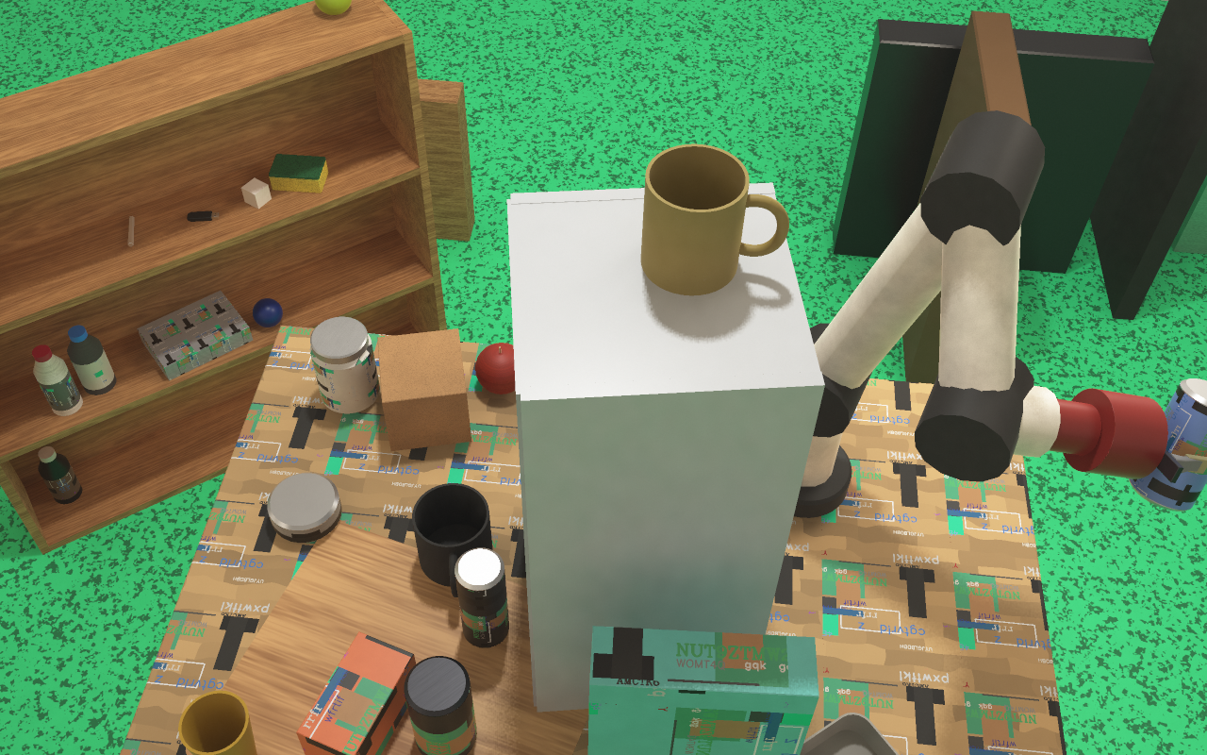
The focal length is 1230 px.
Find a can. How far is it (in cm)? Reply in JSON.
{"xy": [1181, 443], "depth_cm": 120.7}
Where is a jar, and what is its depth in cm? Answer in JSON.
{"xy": [344, 364], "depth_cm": 153.8}
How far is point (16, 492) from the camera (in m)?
2.260
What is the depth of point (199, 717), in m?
1.255
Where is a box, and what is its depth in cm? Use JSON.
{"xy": [423, 390], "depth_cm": 151.0}
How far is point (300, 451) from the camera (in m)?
1.570
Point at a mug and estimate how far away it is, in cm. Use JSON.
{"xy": [700, 236], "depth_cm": 96.3}
